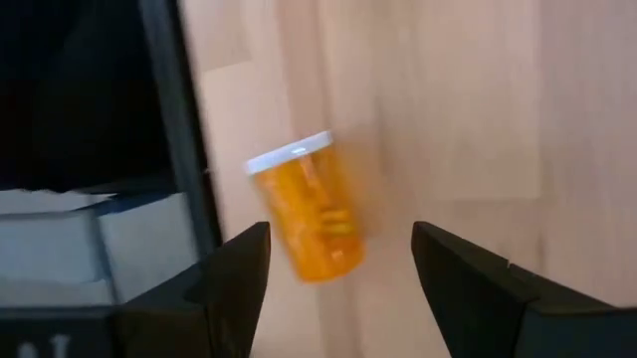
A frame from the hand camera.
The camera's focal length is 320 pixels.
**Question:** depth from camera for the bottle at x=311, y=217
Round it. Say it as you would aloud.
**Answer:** fifteen centimetres

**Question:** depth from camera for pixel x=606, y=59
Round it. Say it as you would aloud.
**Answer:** twelve centimetres

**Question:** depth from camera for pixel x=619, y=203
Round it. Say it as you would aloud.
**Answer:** thirteen centimetres

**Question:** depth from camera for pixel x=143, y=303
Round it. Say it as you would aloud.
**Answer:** five centimetres

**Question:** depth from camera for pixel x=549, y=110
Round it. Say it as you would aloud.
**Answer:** thirteen centimetres

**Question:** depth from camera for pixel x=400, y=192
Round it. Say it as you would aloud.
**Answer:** seventeen centimetres

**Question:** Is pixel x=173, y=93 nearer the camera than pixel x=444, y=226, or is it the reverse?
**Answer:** pixel x=444, y=226

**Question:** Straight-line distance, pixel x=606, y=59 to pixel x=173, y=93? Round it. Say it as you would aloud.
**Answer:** twenty-three centimetres

